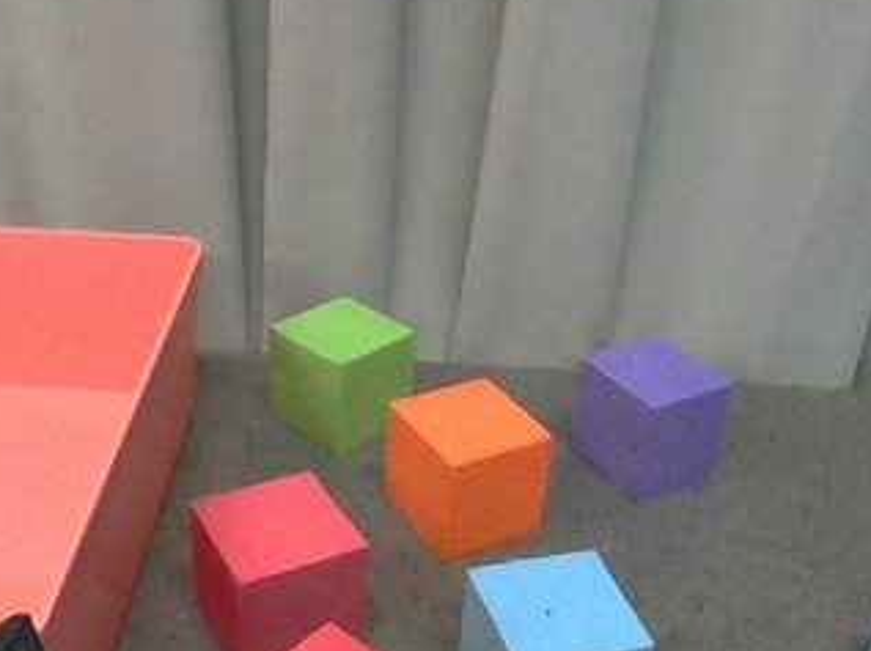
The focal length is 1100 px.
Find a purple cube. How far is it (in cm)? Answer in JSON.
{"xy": [649, 413], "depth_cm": 57.5}
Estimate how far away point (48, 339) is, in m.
0.650
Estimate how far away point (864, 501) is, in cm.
62.2
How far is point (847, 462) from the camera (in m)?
0.654
